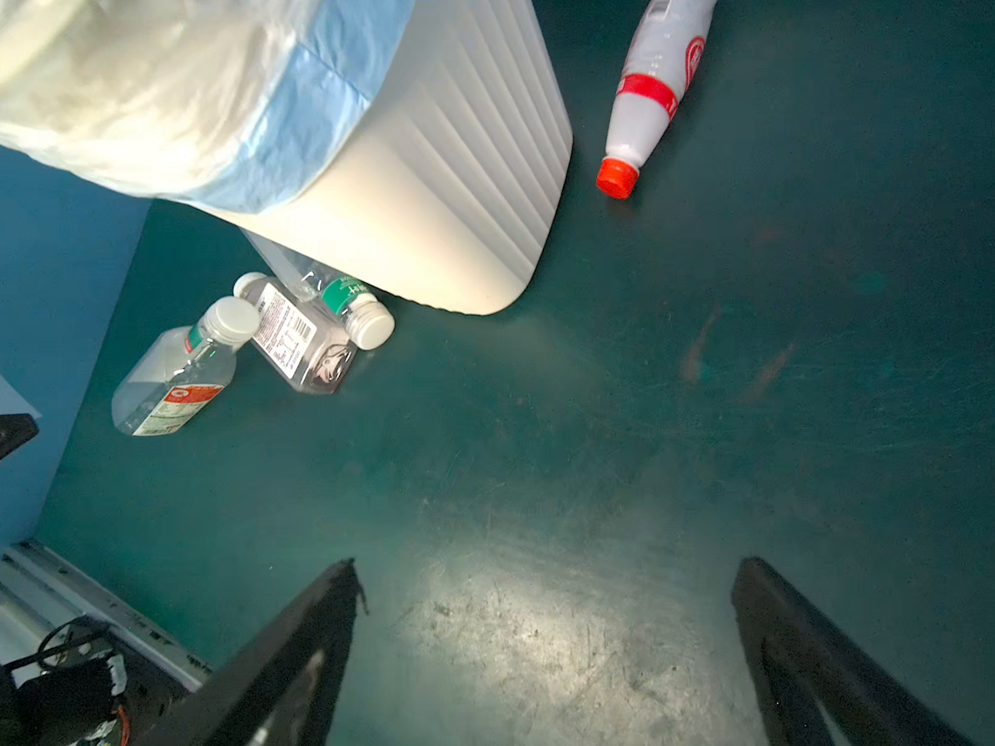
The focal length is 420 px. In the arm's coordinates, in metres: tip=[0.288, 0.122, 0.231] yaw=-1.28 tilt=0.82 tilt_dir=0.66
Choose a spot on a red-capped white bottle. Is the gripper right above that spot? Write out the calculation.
Red-capped white bottle: pixel (646, 97)
Spot straight below the gripper: (646, 509)
Offset right in the picture ≈ 0.025 m
Offset up in the picture ≈ 0.273 m
Picture right, in the arm's axes = (cos(yaw), sin(yaw)) = (cos(-1.28), sin(-1.28)) = (0.287, -0.958)
Picture up, in the arm's axes = (-sin(yaw), cos(yaw)) = (0.958, 0.287)
Move = offset right * picture right + offset up * picture up = 0.025 * (0.287, -0.958) + 0.273 * (0.958, 0.287) = (0.269, 0.054) m
Goal = tip + move = (0.288, 0.122) + (0.269, 0.054) = (0.557, 0.176) m
Distance to move = sqrt(0.269^2 + 0.054^2) = 0.274 m
Lined up (within 0.02 m)? 0.274 >= 0.02, so no
